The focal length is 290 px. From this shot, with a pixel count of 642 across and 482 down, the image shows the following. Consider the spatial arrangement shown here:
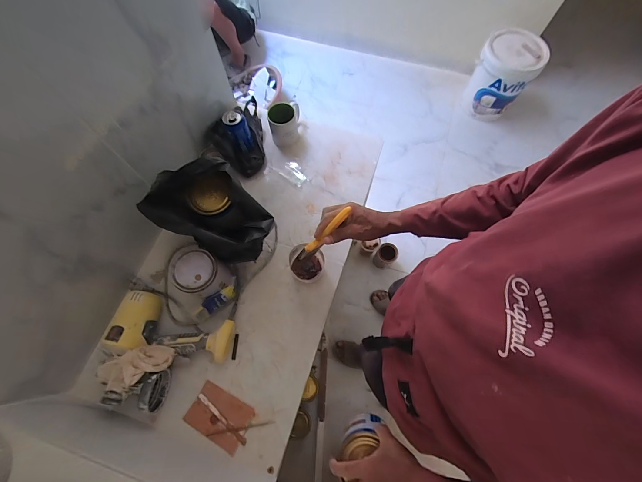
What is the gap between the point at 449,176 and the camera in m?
1.749

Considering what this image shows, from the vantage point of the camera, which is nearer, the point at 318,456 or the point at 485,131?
the point at 318,456

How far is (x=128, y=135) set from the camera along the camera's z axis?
1.997ft

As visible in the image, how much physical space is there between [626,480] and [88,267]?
0.789 meters

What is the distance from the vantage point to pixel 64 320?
1.982 feet

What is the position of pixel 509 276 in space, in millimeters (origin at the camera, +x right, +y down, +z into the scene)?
(157, 29, 244)

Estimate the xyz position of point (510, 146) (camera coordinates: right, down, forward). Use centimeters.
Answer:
(119.1, -59.2, 183.2)

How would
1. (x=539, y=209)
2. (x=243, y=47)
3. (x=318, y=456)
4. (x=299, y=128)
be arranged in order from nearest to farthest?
(x=539, y=209) → (x=299, y=128) → (x=318, y=456) → (x=243, y=47)

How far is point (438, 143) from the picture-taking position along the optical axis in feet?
5.768

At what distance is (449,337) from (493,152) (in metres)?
1.899

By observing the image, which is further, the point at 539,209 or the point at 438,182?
the point at 438,182

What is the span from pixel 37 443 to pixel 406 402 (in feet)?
1.928

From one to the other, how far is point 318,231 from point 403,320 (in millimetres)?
230

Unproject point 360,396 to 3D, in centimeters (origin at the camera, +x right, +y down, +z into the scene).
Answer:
(17.4, 68.5, 128.6)

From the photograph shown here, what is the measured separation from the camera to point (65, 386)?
652mm

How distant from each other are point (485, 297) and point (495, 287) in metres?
0.012

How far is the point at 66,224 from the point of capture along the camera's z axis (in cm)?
54.2

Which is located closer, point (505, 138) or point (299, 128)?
point (299, 128)

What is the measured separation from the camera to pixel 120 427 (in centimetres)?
61.3

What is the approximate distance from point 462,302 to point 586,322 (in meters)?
0.096

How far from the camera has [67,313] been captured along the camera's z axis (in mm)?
603

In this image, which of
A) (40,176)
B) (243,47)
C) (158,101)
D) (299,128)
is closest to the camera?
(40,176)

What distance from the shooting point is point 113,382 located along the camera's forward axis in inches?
24.04
